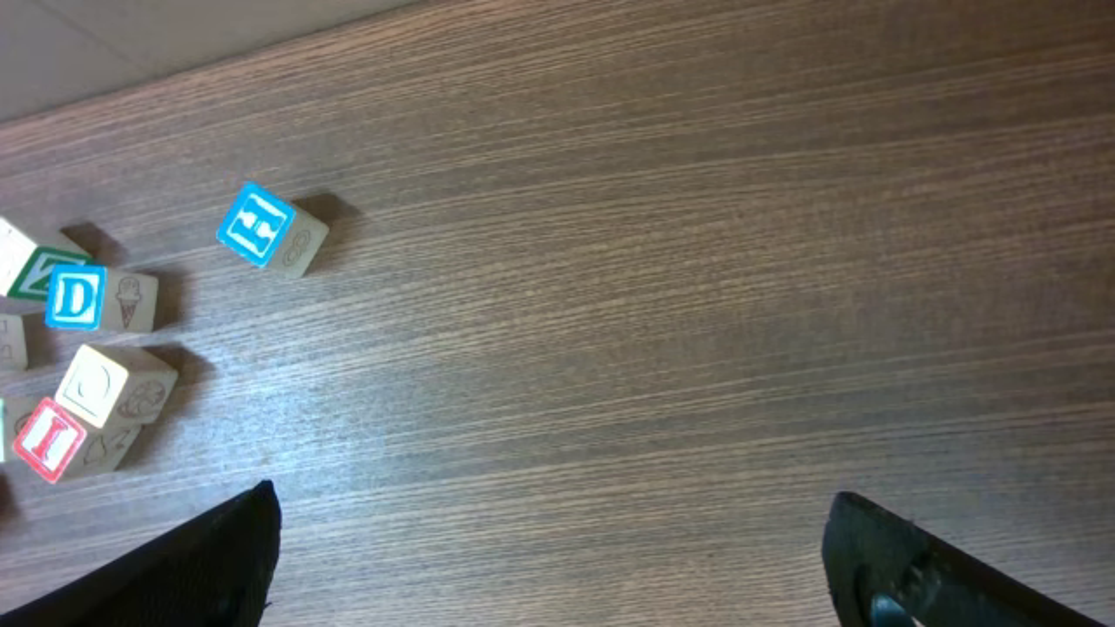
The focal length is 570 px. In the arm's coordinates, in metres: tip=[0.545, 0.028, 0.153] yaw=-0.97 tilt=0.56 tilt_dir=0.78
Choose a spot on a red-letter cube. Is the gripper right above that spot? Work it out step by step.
Red-letter cube: pixel (53, 436)
Going straight down, the gripper lands at: (591, 433)
Offset right in the picture ≈ -0.244 m
Offset up in the picture ≈ -0.005 m
Picture right, in the arm's axes = (cos(yaw), sin(yaw)) = (cos(-0.97), sin(-0.97)) = (0.565, -0.825)
Picture up, in the arm's axes = (-sin(yaw), cos(yaw)) = (0.825, 0.565)
Move = offset right · picture right + offset up · picture up = -0.244 · (0.565, -0.825) + (-0.005) · (0.825, 0.565) = (-0.142, 0.198) m
New position = tip + move = (0.545, 0.028) + (-0.142, 0.198) = (0.403, 0.226) m
Length of the move = √((-0.142)² + 0.198²) = 0.244 m
Lined up (within 0.02 m)? 0.244 ≥ 0.02, so no
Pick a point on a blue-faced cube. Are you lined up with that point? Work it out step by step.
Blue-faced cube: pixel (272, 234)
Going straight down, the gripper lands at: (591, 433)
Offset right in the picture ≈ -0.140 m
Offset up in the picture ≈ 0.086 m
Picture right, in the arm's axes = (cos(yaw), sin(yaw)) = (cos(-0.97), sin(-0.97)) = (0.565, -0.825)
Picture up, in the arm's axes = (-sin(yaw), cos(yaw)) = (0.825, 0.565)
Move = offset right · picture right + offset up · picture up = -0.140 · (0.565, -0.825) + 0.086 · (0.825, 0.565) = (-0.008, 0.164) m
New position = tip + move = (0.545, 0.028) + (-0.008, 0.164) = (0.537, 0.192) m
Length of the move = √((-0.008)² + 0.164²) = 0.164 m
Lined up (within 0.02 m)? 0.164 ≥ 0.02, so no
